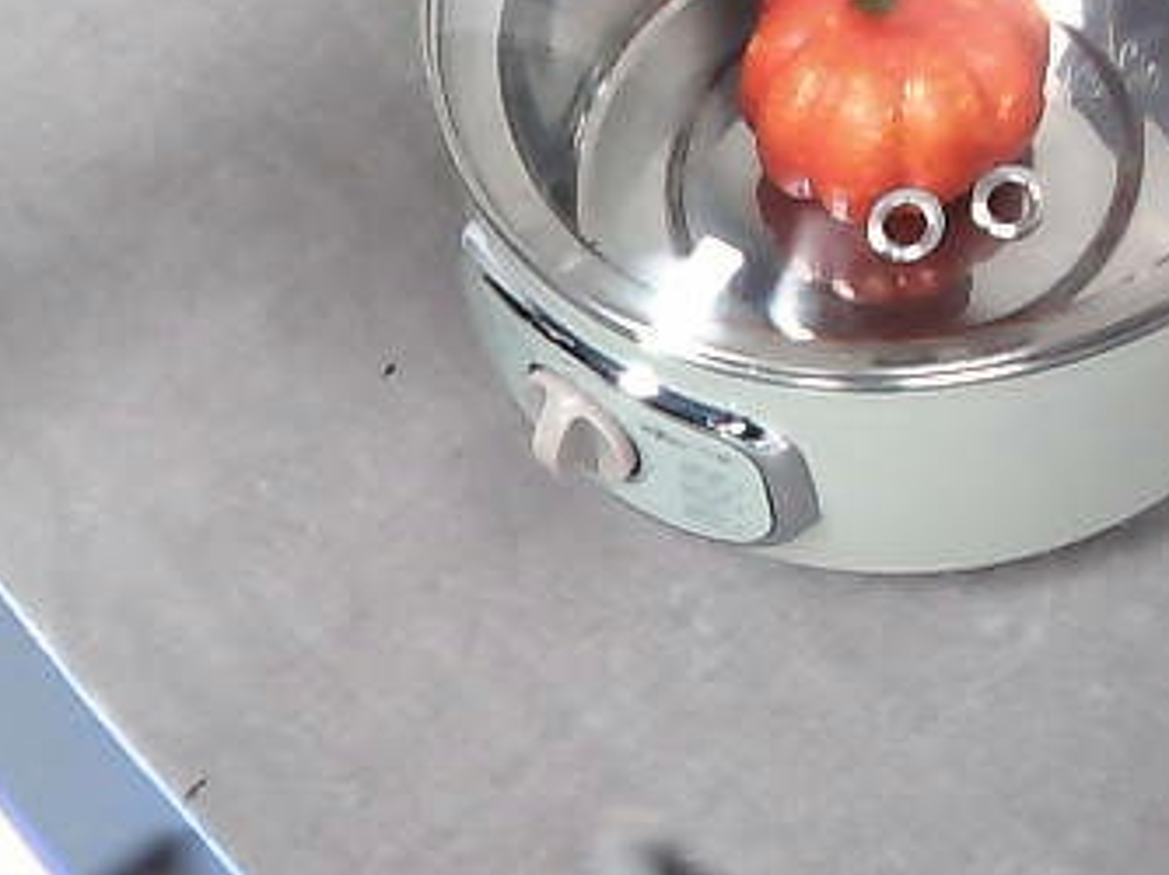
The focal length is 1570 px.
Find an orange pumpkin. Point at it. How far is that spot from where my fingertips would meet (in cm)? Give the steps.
Where the fingertips would meet: at (404, 870), depth ≈ 13.4 cm
Orange pumpkin: at (880, 89), depth ≈ 41.4 cm
Ahead = object depth - fingertip depth = 41.4 - 13.4 = 28.0 cm
Right of the fingertips ≈ 12.4 cm
Down from the fingertips ≈ -15.1 cm
Distance = √(ahead² + right² + down²) = √(28.0² + 12.4² + (-15.1)²) = 34.1 cm
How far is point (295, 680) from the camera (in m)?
0.519
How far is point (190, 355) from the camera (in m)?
0.577
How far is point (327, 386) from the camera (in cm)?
55.7
